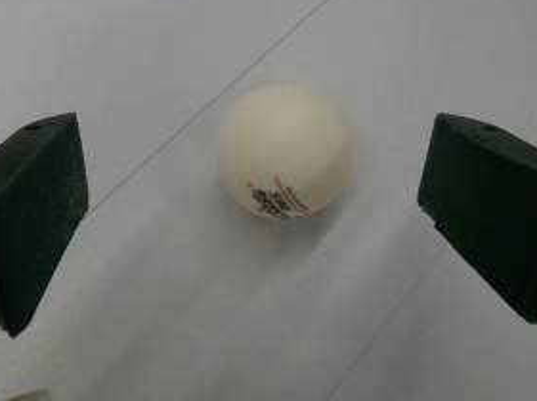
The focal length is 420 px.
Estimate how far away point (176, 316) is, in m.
0.125
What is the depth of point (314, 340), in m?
0.124
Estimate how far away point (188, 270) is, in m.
0.130
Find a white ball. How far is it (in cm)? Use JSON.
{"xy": [285, 130], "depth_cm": 10.5}
